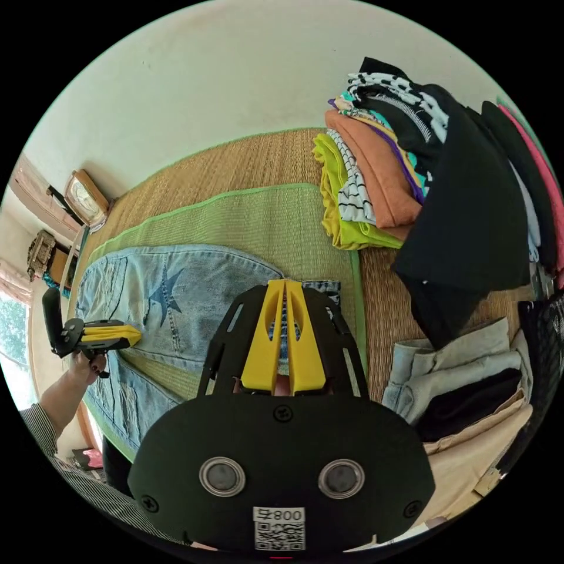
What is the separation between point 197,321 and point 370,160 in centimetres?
33.6

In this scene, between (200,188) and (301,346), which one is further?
(200,188)

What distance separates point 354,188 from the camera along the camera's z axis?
7.03 inches

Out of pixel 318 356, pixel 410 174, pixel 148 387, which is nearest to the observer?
pixel 318 356

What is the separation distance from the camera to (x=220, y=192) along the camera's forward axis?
335 millimetres

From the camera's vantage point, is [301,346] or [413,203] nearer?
[301,346]

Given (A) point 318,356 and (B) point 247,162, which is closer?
(A) point 318,356

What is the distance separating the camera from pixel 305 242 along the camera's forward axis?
253 millimetres

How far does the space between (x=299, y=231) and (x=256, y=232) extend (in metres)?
0.076

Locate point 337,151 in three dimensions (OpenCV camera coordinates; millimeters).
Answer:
(103, -245, 228)

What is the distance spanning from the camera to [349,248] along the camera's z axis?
0.211 metres

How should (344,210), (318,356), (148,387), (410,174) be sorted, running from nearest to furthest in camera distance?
(318,356) → (410,174) → (344,210) → (148,387)

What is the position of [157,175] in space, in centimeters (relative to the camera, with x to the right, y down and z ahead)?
(-50.8, -46.2, 47.5)

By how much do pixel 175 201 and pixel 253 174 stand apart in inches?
9.23

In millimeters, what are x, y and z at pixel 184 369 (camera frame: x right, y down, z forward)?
(-165, 140, 235)

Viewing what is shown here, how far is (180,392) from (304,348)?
28.7 cm

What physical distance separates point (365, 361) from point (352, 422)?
184 millimetres

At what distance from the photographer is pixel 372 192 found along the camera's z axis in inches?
5.82

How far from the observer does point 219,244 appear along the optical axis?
28.8 centimetres

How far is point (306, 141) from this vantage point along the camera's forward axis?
1.115ft

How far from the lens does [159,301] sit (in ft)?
0.930

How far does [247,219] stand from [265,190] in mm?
78

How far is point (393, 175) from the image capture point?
126 millimetres
